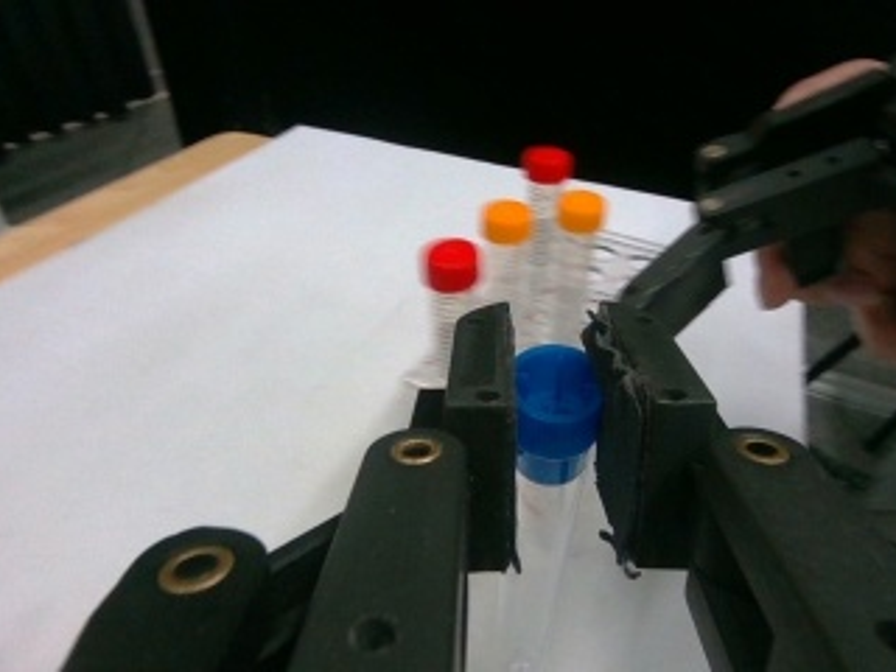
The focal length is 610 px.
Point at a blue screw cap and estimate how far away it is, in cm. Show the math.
Position in the image: (555, 401)
Edges: (558, 345), (558, 483)
Apparent size = 483 - 345 = 138 px
Physical size: about 2.2 cm
Depth = focal length * physical size / apparent size = 610 * 2.2 / 138 = 9.7 cm
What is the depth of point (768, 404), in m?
0.34
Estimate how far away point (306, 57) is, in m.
1.18
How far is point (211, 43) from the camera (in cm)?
128.3
